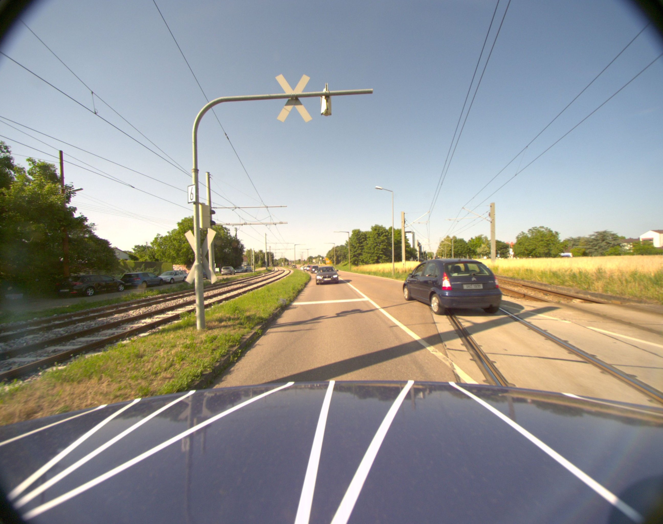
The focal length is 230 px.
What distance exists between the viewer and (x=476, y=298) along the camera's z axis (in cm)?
481

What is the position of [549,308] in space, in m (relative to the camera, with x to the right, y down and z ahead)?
(6.79, 1.38, 7.32)

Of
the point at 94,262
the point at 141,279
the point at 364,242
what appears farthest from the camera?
the point at 364,242

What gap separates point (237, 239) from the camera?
6193cm

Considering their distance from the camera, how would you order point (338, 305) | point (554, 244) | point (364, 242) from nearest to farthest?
point (338, 305) < point (364, 242) < point (554, 244)

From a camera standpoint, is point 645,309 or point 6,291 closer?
point 645,309

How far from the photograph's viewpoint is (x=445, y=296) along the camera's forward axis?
5.64 meters

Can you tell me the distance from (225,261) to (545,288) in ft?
203

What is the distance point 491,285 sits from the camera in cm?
489

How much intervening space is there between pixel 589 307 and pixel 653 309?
4.20ft

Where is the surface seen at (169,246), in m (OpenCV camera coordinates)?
(-34.03, -3.80, 48.57)

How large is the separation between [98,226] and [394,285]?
2621 cm

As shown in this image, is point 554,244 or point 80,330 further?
point 554,244

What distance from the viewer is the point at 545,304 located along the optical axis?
319 inches

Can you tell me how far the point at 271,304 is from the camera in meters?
8.77

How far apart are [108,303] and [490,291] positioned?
1664cm

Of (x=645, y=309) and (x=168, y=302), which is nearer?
(x=645, y=309)

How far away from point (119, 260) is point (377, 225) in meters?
48.5

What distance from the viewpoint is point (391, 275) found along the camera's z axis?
2274 centimetres

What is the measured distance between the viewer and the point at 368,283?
59.9 feet

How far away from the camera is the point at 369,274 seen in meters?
30.6

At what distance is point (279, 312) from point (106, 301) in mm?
12993

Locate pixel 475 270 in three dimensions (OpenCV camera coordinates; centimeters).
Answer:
(316, 13, 518)
